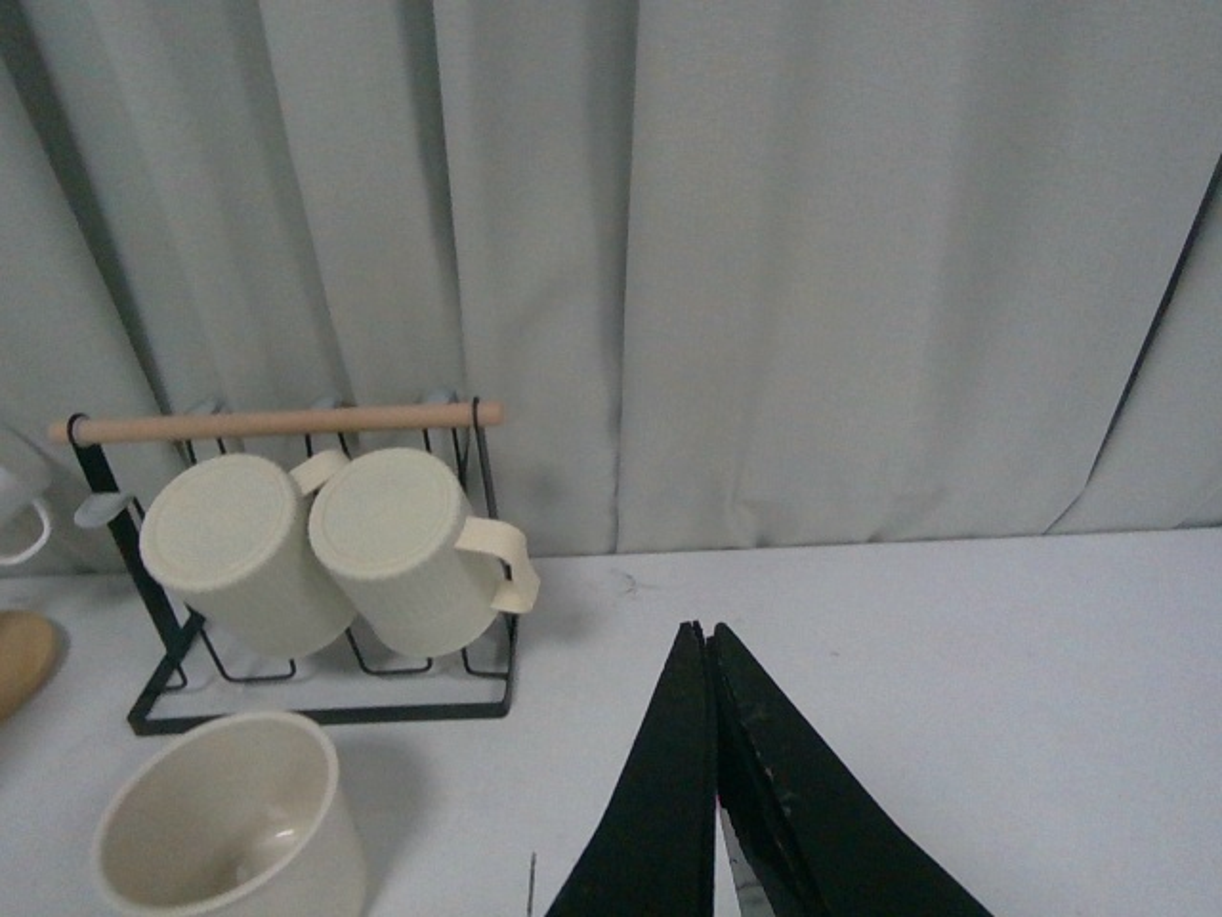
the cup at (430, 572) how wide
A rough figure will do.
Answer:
0.07 metres
